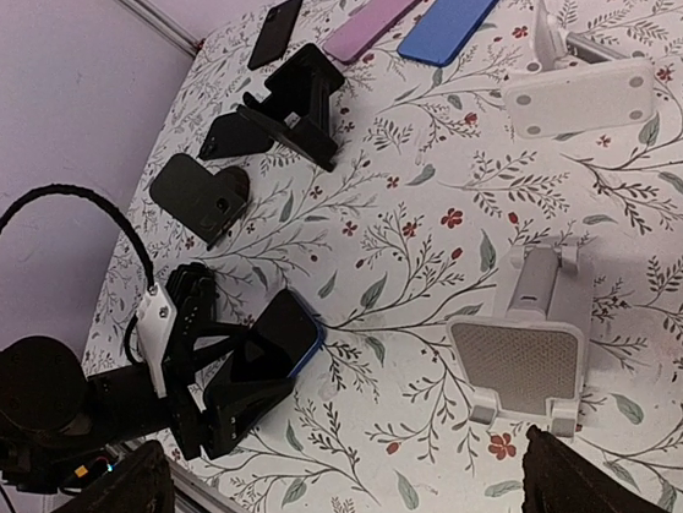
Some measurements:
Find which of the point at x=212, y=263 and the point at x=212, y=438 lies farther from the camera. the point at x=212, y=263
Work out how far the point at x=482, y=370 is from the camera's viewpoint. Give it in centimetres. roughly 20 centimeters
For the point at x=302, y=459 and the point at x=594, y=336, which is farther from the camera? the point at x=302, y=459
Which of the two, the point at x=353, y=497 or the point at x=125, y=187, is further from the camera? the point at x=125, y=187
